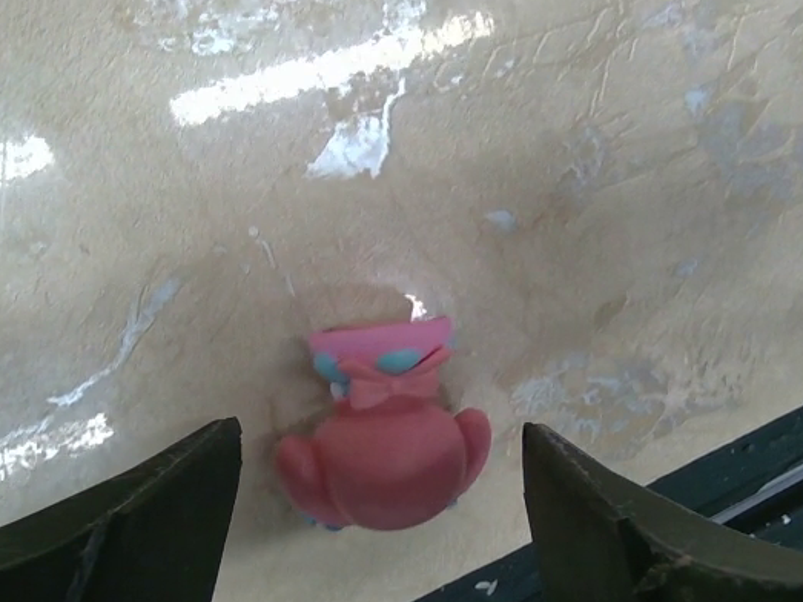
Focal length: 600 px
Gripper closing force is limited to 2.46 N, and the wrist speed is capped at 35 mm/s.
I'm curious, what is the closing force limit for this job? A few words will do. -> 2.46 N
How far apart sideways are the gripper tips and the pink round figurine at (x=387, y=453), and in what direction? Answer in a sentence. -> The arm's lateral step to align the jaws with the pink round figurine at (x=387, y=453) is 2 millimetres to the right.
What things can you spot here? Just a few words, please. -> Reddish toy, dark gripper fingers, worn tan surface
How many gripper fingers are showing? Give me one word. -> Two
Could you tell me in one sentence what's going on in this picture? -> A small reddish-pink toy with a bow lies on a worn, shiny tan surface between two dark gripper fingers.
